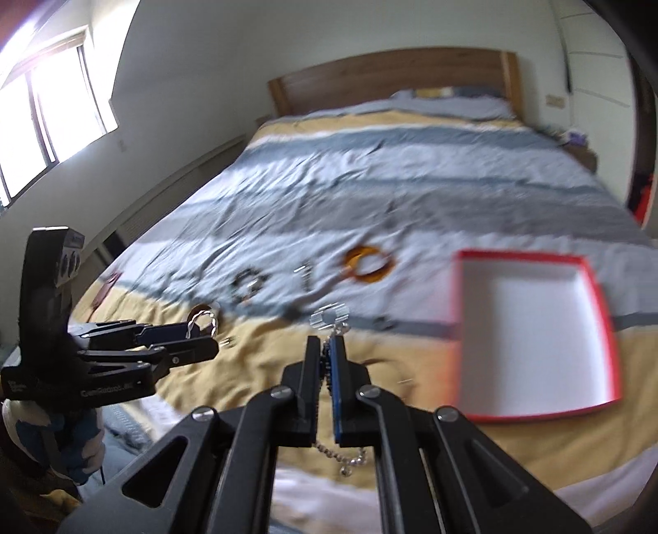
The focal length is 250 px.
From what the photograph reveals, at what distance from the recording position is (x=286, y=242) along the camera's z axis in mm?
480

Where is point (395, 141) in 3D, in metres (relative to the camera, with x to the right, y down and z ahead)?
(0.274, -0.531, 0.869)

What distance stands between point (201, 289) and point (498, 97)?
6.117ft

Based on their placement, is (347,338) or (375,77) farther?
(375,77)

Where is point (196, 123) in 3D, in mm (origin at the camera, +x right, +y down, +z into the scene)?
(-991, -1173, 1495)

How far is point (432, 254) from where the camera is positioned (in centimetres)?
35.4

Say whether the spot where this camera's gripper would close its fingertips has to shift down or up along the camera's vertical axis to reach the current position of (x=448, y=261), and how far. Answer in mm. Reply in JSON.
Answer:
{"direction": "up", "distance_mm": 57}

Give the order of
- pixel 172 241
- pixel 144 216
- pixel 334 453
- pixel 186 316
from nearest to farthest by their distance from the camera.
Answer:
pixel 334 453
pixel 186 316
pixel 172 241
pixel 144 216

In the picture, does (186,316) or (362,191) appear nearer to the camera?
(186,316)

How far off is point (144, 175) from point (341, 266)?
1.580 metres

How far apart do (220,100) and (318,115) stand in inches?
39.68

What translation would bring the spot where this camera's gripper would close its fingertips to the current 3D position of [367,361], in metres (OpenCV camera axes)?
(0.046, 0.057, 0.135)

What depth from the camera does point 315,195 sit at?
0.608 meters

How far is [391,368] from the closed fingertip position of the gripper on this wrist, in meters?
0.152

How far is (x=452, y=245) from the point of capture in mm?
357

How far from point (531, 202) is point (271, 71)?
2.026 metres

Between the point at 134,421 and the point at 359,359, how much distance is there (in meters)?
0.331

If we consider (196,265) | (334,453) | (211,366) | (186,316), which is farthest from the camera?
(196,265)

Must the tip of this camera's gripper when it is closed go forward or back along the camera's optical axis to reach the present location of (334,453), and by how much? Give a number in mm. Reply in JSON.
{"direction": "forward", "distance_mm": 63}

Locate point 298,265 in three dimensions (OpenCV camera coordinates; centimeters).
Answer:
(-4.5, -1.9, 41.9)

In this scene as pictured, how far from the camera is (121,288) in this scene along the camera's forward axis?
1.799ft

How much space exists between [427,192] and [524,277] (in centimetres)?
30.6

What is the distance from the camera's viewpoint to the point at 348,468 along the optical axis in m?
0.182

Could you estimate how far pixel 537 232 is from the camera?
0.317 metres

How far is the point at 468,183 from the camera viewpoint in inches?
19.52

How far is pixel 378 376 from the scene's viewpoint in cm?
24.7

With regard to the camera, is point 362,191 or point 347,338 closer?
point 347,338
